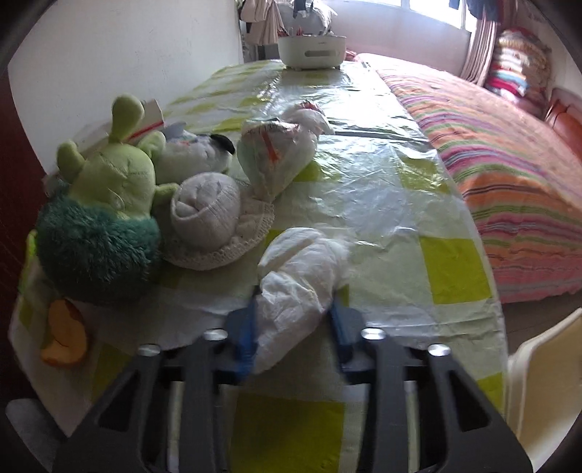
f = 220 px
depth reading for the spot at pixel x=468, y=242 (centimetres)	14.4
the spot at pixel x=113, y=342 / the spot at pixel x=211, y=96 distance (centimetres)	50.3
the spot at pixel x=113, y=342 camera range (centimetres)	10.9
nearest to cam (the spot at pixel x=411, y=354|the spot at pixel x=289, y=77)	spot at pixel x=411, y=354
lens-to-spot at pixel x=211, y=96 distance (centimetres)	41.1
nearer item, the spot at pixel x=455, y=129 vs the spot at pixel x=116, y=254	spot at pixel x=116, y=254
